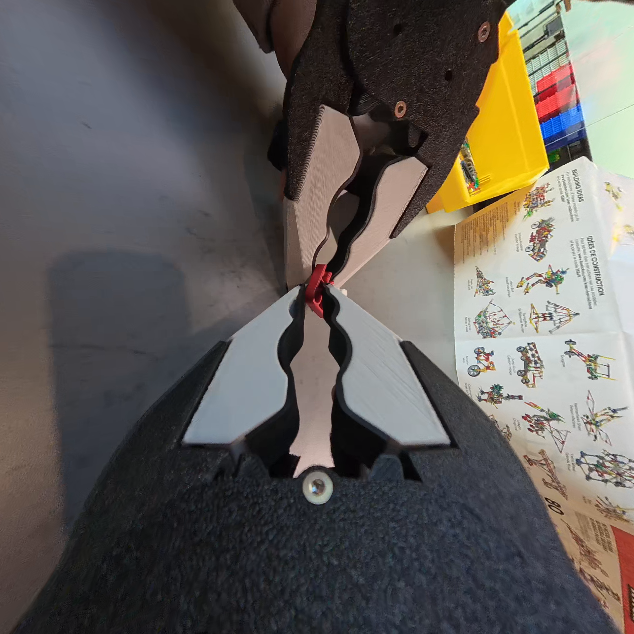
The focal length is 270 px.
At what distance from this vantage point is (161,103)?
138mm

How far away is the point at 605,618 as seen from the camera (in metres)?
0.041

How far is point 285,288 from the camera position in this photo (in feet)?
0.572

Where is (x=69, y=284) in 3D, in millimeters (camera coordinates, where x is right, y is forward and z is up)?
(-97, 104, 13)

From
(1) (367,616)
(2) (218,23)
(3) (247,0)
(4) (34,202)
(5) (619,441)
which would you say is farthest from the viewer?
(5) (619,441)

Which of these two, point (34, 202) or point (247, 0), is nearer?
point (34, 202)

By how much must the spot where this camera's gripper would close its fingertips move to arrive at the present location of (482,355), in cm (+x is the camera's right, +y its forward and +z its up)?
(19.8, 16.5, -6.1)

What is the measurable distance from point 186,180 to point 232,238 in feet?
0.119

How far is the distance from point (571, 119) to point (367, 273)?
5.232 metres

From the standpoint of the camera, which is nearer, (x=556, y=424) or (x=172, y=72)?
(x=172, y=72)

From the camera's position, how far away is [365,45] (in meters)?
0.102

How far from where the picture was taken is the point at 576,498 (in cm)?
27.3

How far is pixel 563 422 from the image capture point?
27.0cm

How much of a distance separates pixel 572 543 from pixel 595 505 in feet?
0.302

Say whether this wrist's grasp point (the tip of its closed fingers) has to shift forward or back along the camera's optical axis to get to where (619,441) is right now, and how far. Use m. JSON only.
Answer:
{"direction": "forward", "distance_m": 0.094}

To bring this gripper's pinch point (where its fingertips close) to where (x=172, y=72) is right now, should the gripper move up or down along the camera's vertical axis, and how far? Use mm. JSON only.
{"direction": "up", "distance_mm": 118}

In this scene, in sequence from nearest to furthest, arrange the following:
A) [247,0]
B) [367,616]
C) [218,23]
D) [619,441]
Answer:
[367,616], [247,0], [218,23], [619,441]

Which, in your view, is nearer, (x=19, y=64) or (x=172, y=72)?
(x=19, y=64)

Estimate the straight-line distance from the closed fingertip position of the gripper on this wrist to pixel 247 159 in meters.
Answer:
0.097

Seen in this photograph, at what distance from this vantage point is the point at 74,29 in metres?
0.117

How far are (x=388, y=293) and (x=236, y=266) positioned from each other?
15.5cm

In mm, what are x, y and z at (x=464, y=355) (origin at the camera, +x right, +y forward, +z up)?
(183, 330, -48)

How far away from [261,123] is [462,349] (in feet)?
1.045

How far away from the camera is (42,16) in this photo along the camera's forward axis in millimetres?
110

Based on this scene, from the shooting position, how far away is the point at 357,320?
10.7cm

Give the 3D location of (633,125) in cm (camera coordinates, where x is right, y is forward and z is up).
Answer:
(346.3, 291.3, 209.6)

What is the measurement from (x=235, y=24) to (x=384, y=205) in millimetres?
166
